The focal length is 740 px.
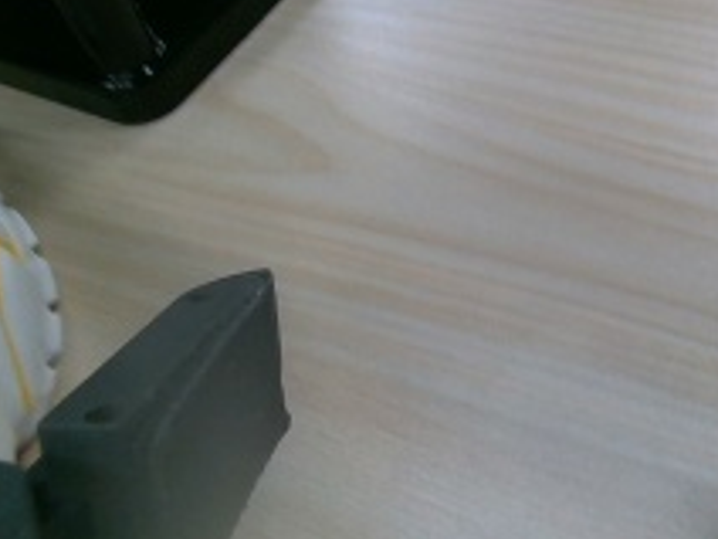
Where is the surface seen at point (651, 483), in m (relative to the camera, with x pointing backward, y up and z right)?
(-0.128, -0.039, 0.054)

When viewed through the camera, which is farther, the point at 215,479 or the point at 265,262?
the point at 265,262

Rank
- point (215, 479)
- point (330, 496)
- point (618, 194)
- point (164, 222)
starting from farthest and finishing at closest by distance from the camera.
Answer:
point (164, 222)
point (618, 194)
point (330, 496)
point (215, 479)

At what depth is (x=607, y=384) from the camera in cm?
14.0

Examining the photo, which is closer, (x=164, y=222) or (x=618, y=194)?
(x=618, y=194)

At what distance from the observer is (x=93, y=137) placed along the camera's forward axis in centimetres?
21.5

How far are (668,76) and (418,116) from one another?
0.07 metres

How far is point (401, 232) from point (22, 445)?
3.45 inches

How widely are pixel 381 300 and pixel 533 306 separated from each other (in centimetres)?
3.3

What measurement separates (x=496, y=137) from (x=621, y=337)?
0.06 m

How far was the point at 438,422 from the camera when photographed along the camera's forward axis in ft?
0.47

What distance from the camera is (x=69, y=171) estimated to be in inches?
8.21

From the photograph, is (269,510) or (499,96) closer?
(269,510)

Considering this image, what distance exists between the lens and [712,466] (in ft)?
0.42

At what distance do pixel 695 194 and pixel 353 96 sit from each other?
0.310 feet

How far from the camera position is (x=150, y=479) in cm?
6.6

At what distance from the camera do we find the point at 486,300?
15.8 centimetres

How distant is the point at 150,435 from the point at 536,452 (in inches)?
3.50

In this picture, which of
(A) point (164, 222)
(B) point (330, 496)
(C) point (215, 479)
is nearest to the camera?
(C) point (215, 479)

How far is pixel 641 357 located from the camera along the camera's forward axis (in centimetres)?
14.2

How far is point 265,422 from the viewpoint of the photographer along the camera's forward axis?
0.10m

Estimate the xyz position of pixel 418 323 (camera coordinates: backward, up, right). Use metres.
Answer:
(-0.159, -0.012, 0.013)

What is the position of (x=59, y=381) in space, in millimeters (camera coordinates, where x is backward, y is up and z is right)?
(-171, -24, -62)
